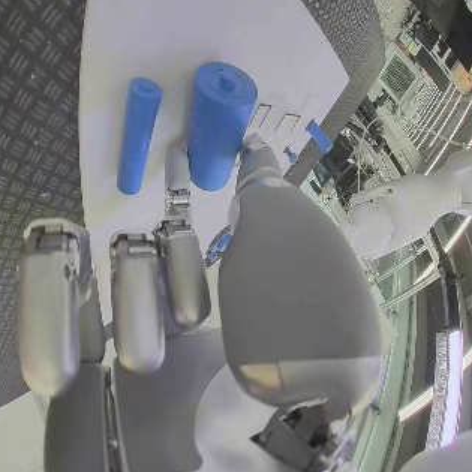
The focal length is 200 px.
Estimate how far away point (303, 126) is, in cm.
27.0
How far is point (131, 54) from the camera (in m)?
0.07
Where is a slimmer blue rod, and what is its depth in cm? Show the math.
Position in the image: (138, 132)
Edges: (128, 194), (147, 80)
Size in the image = sqrt((147 - 128)**2 + (194 - 80)**2) = 116 px
Real size ~ 4.9 cm
Distance = focal length * real size / size in the image = 200 * 4.9 / 116 = 8.4 cm
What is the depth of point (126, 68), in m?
0.07
